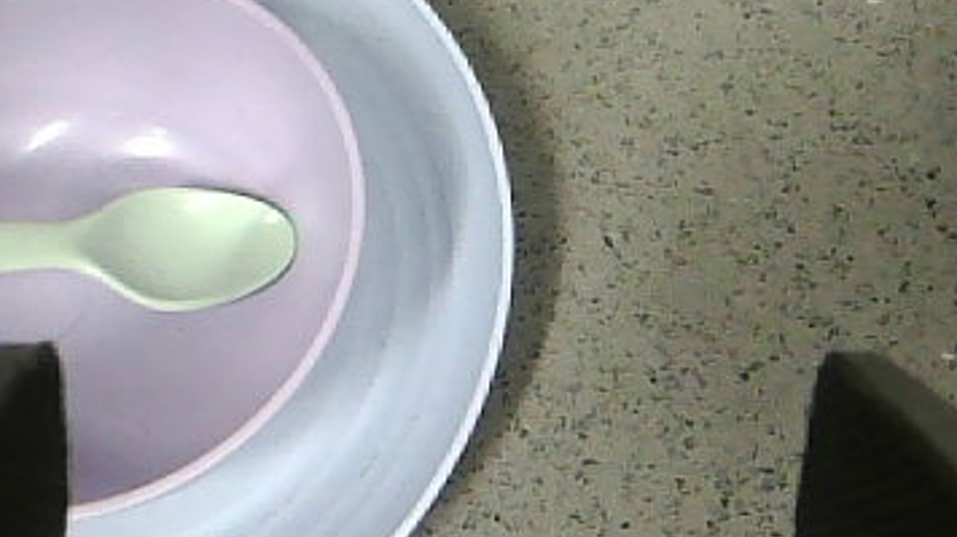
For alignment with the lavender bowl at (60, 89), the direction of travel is left.
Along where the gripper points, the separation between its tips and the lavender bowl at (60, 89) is 9.2 in.
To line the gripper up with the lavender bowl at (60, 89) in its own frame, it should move 4.0 in to the left and 2.0 in down.
